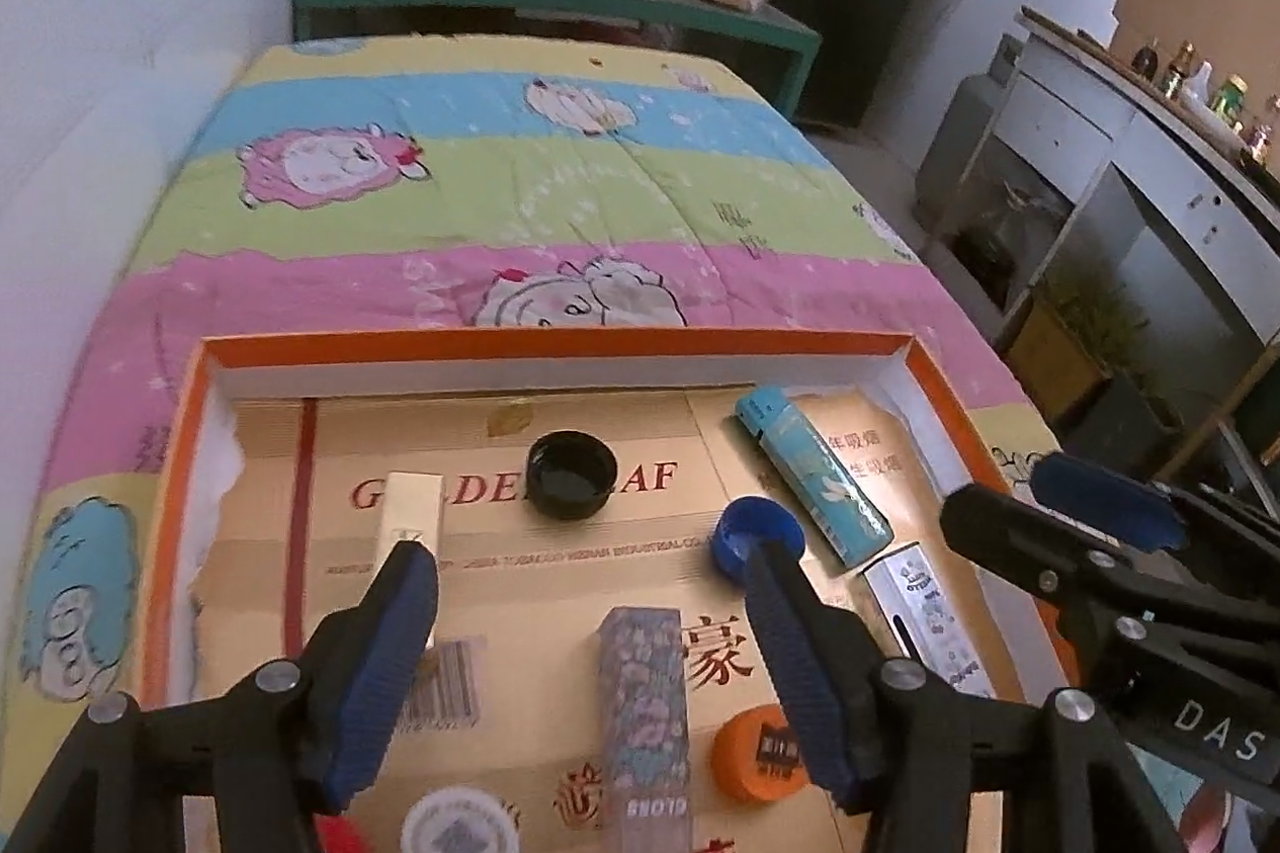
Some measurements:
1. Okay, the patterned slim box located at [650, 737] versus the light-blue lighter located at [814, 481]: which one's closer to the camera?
The closer one is the patterned slim box.
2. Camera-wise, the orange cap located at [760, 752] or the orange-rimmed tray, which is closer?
That's the orange cap.
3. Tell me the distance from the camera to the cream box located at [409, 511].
The depth is 17.1 cm.
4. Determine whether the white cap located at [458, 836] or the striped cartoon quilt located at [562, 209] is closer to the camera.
It's the white cap.
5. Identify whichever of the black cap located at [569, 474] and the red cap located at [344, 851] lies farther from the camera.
The black cap, it's more distant.
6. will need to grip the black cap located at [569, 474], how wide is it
Approximately 3.0 cm.
